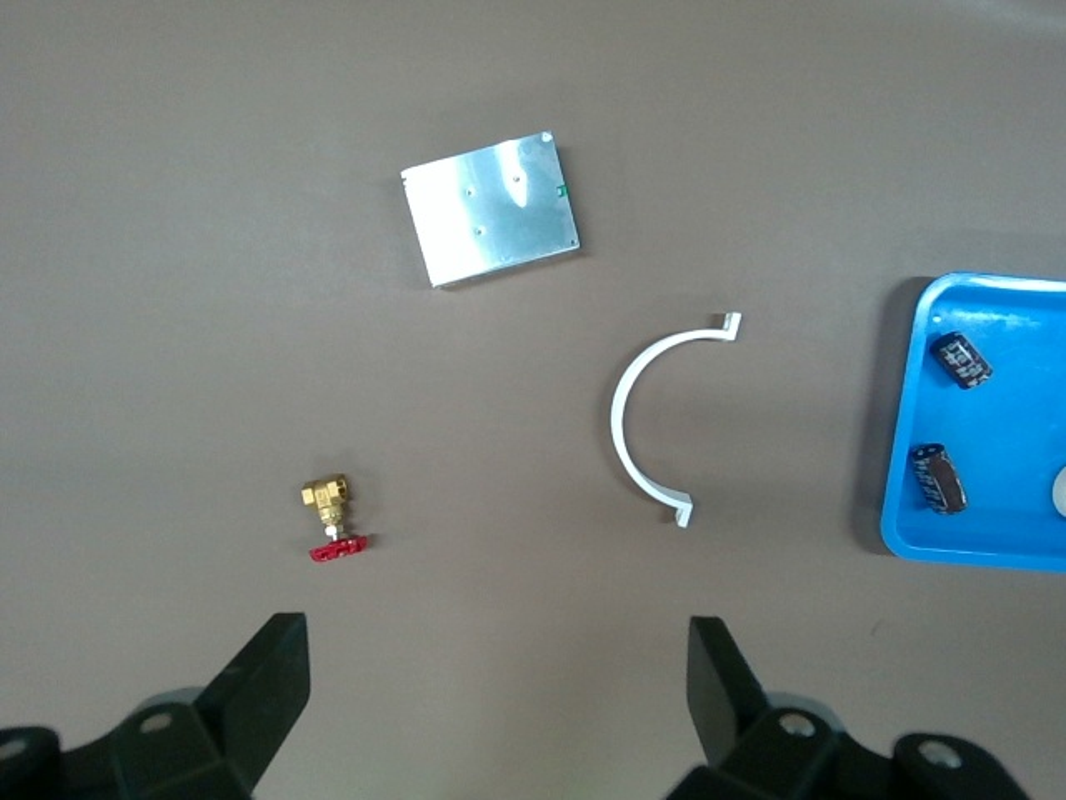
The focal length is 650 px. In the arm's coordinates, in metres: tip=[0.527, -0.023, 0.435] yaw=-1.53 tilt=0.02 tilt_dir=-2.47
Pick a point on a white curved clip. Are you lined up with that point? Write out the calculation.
White curved clip: pixel (678, 500)
Going straight down, the gripper lands at: (523, 426)
Error right in the picture ~ 0.139 m
Error up in the picture ~ -0.069 m
Picture right, in the arm's axes = (cos(yaw), sin(yaw)) = (cos(-1.53), sin(-1.53)) = (0.041, -0.999)
Picture up, in the arm's axes = (-sin(yaw), cos(yaw)) = (0.999, 0.041)
Move = error right * picture right + error up * picture up = 0.139 * (0.041, -0.999) + (-0.069) * (0.999, 0.041) = (-0.063, -0.142) m
Target = tip + move = (0.527, -0.023) + (-0.063, -0.142) = (0.464, -0.165) m
Length of the move = sqrt((-0.063)**2 + (-0.142)**2) = 0.155 m
Lined up (within 0.02 m)? 0.155 >= 0.02, so no
